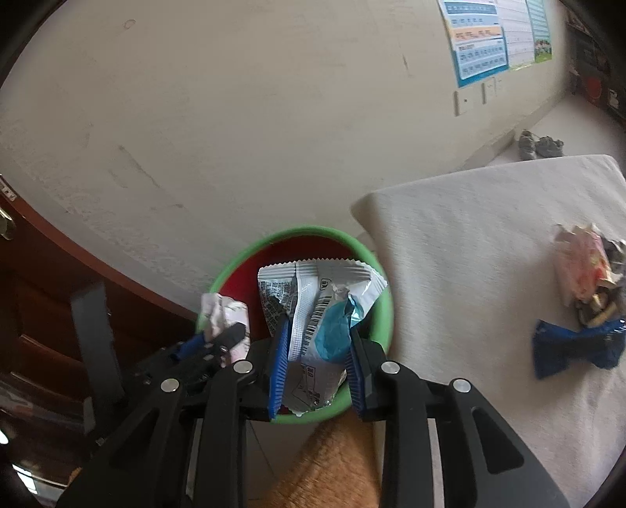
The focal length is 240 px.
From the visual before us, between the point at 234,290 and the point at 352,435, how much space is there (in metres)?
0.26

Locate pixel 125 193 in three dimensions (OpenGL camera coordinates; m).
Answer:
(-0.364, 0.137, -0.348)

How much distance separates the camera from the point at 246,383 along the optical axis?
0.07 m

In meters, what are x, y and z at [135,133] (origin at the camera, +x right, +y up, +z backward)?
(-0.308, 0.227, -0.286)

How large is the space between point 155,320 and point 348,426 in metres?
0.46

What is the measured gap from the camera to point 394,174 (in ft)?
2.05

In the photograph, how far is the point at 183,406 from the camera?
0.06m

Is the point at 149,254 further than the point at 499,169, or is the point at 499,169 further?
the point at 149,254

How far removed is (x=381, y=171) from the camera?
596 millimetres

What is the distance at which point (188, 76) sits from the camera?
0.27 meters

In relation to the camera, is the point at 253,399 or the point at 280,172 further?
the point at 280,172

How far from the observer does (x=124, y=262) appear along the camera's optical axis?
0.44 metres

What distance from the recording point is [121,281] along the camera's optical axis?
14.14 inches

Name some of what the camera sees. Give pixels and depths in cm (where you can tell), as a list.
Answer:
- blue wrapper (575, 347)
- white cloth (470, 254): 22.7 cm

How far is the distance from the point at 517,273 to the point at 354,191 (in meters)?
0.48

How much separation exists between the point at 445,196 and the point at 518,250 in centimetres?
12.0

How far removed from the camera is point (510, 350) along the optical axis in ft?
0.53
